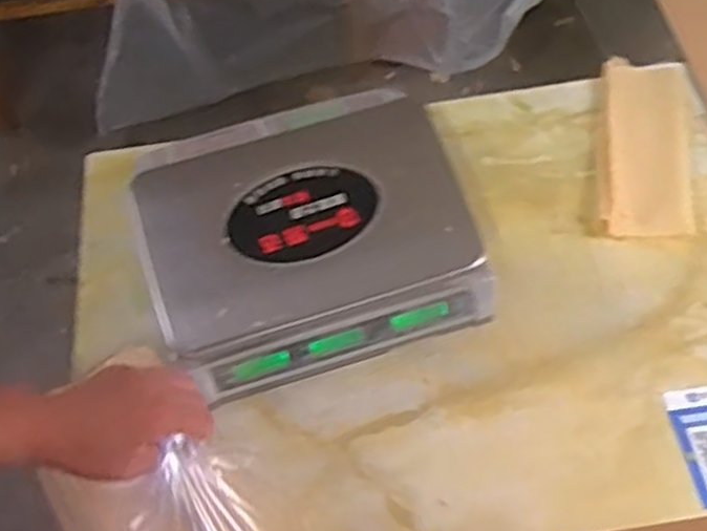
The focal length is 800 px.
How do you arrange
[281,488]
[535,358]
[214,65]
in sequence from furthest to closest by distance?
[214,65]
[535,358]
[281,488]

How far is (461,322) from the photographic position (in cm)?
82.7

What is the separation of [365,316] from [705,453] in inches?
13.99

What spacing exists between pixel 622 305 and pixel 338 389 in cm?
32.0

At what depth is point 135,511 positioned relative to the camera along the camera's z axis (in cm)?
60.0

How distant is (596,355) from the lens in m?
0.834

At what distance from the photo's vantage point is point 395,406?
2.717ft

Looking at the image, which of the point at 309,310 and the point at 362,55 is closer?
the point at 309,310

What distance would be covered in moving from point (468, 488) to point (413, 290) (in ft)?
0.657

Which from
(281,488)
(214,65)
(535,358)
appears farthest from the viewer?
(214,65)

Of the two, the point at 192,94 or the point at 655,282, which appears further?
the point at 192,94

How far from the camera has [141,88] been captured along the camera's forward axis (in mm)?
1878

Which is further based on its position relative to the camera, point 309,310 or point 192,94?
point 192,94

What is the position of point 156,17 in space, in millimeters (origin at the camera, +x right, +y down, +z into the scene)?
(-418, -527, 1717)

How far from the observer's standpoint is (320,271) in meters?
0.783

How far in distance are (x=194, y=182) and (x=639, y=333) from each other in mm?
507

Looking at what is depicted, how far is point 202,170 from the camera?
2.915ft

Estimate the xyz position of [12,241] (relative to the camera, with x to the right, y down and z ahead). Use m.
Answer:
(-0.794, -0.055, 1.885)

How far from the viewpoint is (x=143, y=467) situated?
0.602m

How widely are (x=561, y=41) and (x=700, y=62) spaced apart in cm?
107.9

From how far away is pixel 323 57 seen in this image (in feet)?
6.356

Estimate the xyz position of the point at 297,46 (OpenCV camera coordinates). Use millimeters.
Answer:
(-131, -513, 1883)

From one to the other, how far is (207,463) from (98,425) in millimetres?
88
